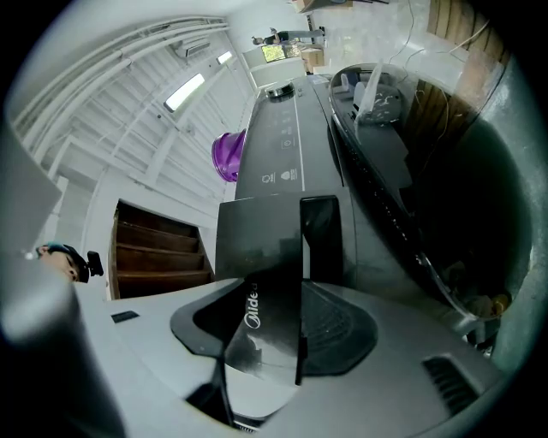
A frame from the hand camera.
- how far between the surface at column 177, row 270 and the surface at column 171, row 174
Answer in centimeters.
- They're about 137.8 centimeters apart.
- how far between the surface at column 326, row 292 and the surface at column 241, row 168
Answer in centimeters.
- They're about 18.2 centimeters apart.
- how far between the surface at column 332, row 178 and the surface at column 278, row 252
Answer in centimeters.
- They're about 9.9 centimeters apart.
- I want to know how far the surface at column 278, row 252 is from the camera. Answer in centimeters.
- Somewhere near 9.7 centimeters.
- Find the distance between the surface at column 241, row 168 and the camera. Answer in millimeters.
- I'd estimate 182 millimeters.
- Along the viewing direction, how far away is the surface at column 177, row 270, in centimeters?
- Roughly 130.4 centimeters.
